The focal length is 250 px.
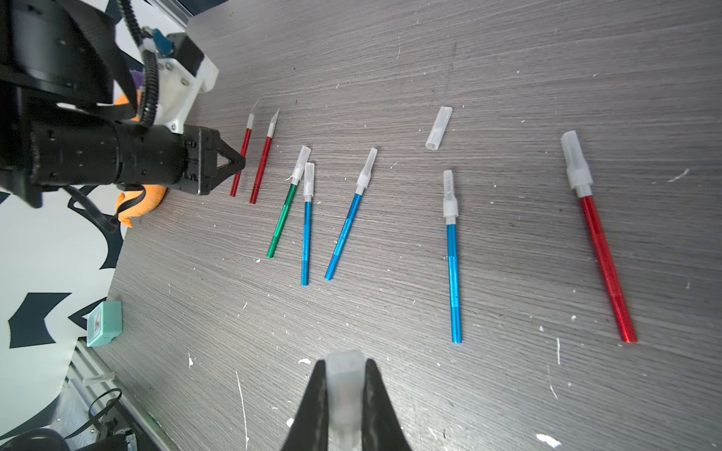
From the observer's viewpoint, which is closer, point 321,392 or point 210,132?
point 321,392

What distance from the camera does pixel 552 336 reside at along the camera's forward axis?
0.610 ft

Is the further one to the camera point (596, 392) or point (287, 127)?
point (287, 127)

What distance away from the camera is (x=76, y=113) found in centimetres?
19.2

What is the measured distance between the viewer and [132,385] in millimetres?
434

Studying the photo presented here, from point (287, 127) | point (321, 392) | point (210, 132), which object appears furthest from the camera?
point (287, 127)

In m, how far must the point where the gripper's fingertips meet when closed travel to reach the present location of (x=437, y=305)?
0.155

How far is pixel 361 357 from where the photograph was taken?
0.290 feet

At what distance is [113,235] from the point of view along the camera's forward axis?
1.905ft

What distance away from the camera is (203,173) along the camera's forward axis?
0.270 m

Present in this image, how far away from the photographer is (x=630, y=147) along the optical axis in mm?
185

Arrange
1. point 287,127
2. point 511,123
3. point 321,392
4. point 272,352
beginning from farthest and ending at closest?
point 287,127, point 272,352, point 511,123, point 321,392

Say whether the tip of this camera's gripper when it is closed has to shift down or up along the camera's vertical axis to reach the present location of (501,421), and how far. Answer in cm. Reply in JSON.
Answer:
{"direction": "down", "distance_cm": 8.7}

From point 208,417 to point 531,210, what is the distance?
43.9cm

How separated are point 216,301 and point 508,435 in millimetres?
366

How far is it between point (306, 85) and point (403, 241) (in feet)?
0.866

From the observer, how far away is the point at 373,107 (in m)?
0.303

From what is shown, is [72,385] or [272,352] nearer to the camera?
[272,352]

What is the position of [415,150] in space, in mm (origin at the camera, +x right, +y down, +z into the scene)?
(71, -75, 266)

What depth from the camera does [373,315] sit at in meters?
0.254

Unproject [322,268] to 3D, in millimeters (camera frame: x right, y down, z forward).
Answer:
(-30, 45, 295)

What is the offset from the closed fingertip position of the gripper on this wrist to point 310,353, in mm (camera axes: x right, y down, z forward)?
(-43, 81, 186)

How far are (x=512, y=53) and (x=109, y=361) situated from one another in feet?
2.543

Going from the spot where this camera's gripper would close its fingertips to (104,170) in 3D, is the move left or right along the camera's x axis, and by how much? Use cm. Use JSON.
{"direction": "left", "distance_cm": 20.1}

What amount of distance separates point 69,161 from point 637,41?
0.442 m

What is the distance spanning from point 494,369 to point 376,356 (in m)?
0.101

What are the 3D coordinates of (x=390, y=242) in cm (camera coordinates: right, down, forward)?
(4.3, 1.5, 26.0)
